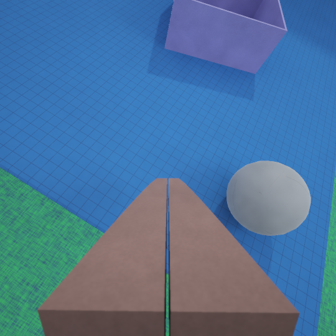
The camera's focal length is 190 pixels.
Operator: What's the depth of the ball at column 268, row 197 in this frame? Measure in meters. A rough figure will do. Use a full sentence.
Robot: The range from the camera to the ball at column 268, row 197 is 0.12 metres.
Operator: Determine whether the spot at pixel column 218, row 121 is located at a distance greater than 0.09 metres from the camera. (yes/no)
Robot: Yes
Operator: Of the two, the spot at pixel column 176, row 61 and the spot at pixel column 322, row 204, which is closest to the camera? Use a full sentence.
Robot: For the spot at pixel column 176, row 61 versus the spot at pixel column 322, row 204, closer to the camera is the spot at pixel column 322, row 204.
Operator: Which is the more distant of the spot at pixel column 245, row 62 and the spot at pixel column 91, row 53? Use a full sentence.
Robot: Between the spot at pixel column 245, row 62 and the spot at pixel column 91, row 53, the more distant from the lens is the spot at pixel column 245, row 62.
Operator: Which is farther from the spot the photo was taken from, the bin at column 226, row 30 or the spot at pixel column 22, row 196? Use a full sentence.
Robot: As for the bin at column 226, row 30 and the spot at pixel column 22, row 196, the farther away is the spot at pixel column 22, row 196.
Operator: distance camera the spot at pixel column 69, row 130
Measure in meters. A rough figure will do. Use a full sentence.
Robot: The scene depth at the spot at pixel column 69, row 130 is 0.16 metres.
